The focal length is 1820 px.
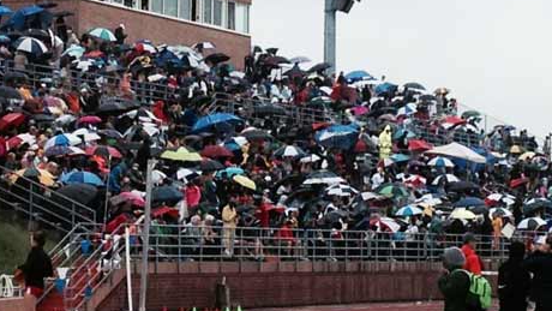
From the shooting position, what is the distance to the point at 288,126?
57321mm

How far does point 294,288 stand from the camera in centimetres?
4704

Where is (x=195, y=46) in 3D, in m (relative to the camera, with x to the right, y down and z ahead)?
(-2.96, -3.99, 66.53)

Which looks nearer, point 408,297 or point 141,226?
point 141,226

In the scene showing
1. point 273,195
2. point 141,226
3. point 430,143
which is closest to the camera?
point 141,226

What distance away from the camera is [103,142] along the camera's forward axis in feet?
146

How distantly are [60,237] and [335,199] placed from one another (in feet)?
38.4

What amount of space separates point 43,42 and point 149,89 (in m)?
4.08

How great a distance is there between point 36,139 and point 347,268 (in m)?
11.0

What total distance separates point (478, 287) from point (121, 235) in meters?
19.5

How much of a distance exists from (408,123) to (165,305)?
25.9 meters

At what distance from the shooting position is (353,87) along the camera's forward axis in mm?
66225

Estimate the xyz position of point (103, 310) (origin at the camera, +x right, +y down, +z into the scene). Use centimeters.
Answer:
(-371, 333, 3915)

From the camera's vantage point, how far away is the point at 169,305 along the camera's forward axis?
41.5 metres

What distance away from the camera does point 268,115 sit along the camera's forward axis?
57.0 m

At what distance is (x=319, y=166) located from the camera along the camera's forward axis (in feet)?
175

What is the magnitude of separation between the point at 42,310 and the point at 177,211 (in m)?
5.40

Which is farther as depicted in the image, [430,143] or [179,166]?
[430,143]

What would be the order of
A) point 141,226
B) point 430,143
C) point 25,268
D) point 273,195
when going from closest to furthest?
point 25,268, point 141,226, point 273,195, point 430,143

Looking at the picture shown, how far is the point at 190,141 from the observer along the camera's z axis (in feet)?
160

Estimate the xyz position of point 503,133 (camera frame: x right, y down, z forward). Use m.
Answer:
(9.26, -0.88, 74.24)

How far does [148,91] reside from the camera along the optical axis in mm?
53427

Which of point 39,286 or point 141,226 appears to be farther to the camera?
point 141,226
